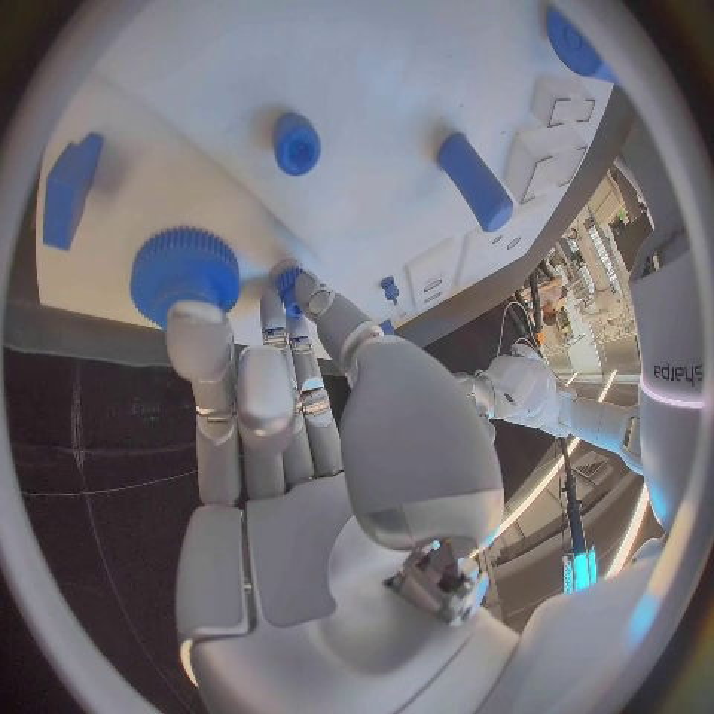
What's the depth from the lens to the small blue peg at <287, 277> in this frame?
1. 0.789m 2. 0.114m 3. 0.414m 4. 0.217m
2. 0.114m

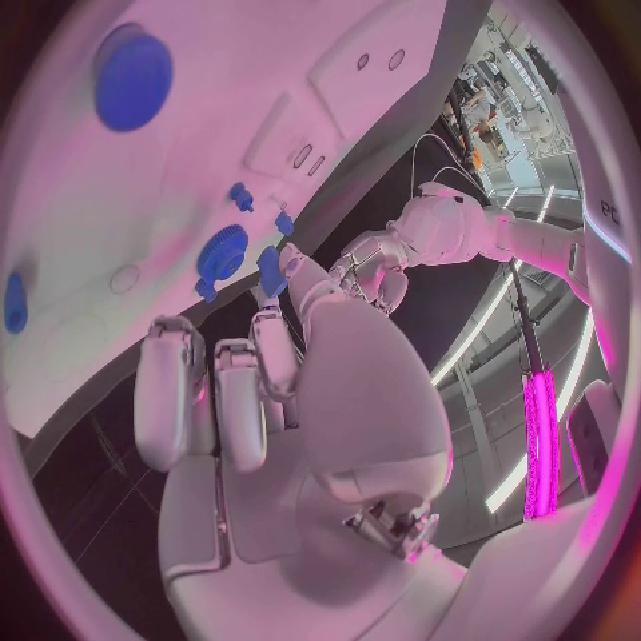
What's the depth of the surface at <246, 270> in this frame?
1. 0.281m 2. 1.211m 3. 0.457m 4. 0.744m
1. 0.281m

